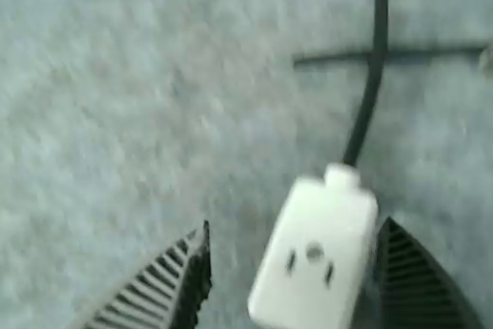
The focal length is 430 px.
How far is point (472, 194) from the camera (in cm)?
14.7
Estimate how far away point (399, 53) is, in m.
0.167
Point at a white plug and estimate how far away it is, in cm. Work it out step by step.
Position in the image: (312, 268)
Opposite edges: (272, 235), (366, 268)
Size in the image = √((366 - 272)² + (268 - 235)²) = 100 px
Actual size ≈ 3.0 cm
Distance from the camera = focal length · actual size / size in the image = 430 · 3.0 / 100 = 12.9 cm
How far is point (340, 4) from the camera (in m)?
0.182
